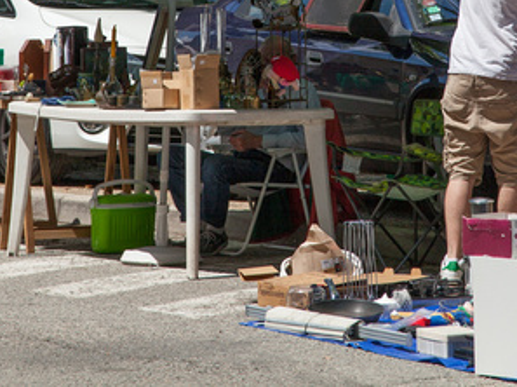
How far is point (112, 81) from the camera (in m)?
15.246
